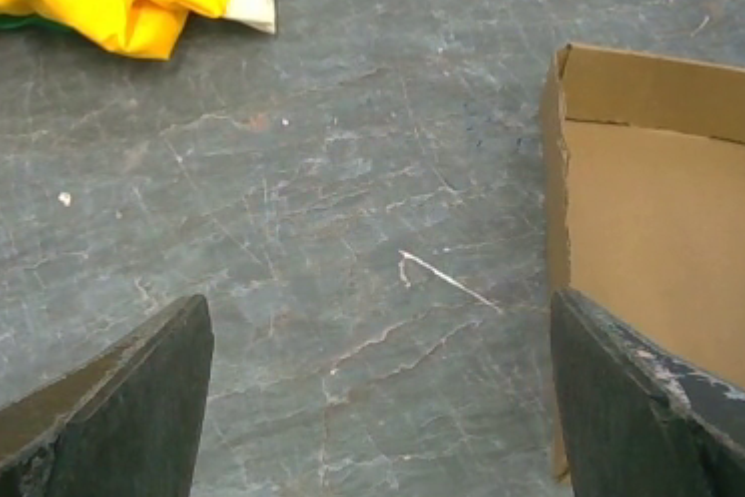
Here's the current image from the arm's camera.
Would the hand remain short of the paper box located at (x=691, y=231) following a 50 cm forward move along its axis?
Nope.

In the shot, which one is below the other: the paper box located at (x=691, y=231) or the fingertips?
The fingertips.

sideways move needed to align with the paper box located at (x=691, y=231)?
19.9 cm to the right.

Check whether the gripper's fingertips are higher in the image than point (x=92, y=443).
Yep.

